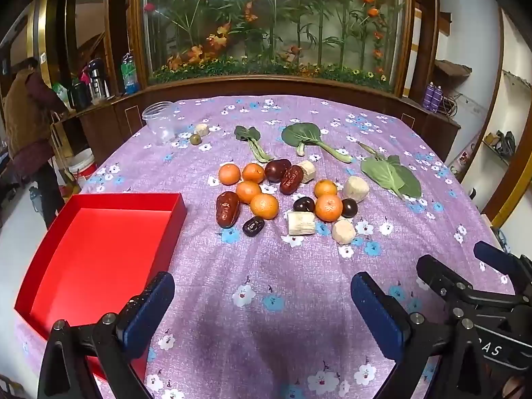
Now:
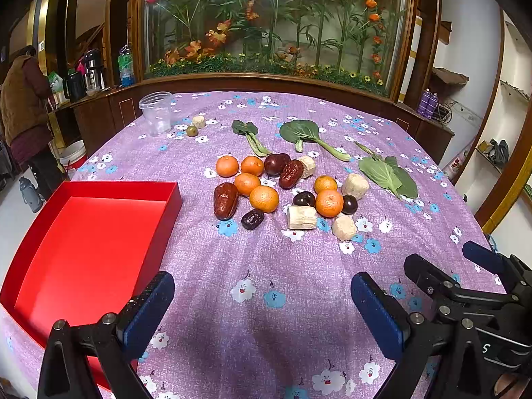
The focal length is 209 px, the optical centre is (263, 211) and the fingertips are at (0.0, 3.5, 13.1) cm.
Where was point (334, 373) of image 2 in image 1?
[328, 374]
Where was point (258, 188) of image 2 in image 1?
[258, 196]
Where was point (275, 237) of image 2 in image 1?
[275, 243]
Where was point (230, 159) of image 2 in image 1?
[232, 168]
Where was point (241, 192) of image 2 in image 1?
[242, 200]
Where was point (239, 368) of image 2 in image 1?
[239, 367]
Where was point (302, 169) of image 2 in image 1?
[302, 174]
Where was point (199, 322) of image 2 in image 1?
[202, 325]
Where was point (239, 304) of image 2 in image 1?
[239, 308]
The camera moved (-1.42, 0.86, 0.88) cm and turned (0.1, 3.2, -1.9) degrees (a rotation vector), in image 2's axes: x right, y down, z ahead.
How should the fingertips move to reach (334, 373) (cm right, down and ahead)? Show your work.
Same point in image 1: (328, 374)
Lens distortion: too large to triangulate
Estimated depth ≈ 13.2 cm
Right of the camera ≈ 6.1 cm
Down from the camera ≈ 13.9 cm
Offset = (right, down, depth) − fingertips = (6.1, 13.9, 13.2) − (0.0, 3.5, 13.1) = (6.1, 10.4, 0.1) cm
Would closing now pinch that exact spot? no
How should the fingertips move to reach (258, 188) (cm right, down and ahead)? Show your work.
Same point in image 1: (258, 196)
Lens distortion: small
Without the rotation = (258, 196) rotated by (-0.1, -3.2, 1.9) degrees = (247, 196)
Parallax in x = 247 − 258 = -11 px
Pixels from centre = 247 − 263 = -16 px
Depth = (focal length × move right − pixels from centre × move ahead) ÷ parallax = (209 × (-1.42) − (-16) × 0.88) ÷ (-11) = (-296.78 − (-14.08)) ÷ (-11) = -282.7 ÷ (-11) = 25.7 cm
Right of the camera = (x − centre x) × depth ÷ focal length = (258 − 263) × 25.7 ÷ 209 = -0.6 cm
Down from the camera = (y − centre y) × depth ÷ focal length = (188 − 211) × 25.7 ÷ 209 = -2.8 cm
Offset = (right, down, depth) − fingertips = (-0.6, -2.8, 25.7) − (0.0, 3.5, 13.1) = (-0.6, -6.3, 12.6) cm
Would closing now pinch that exact spot? no
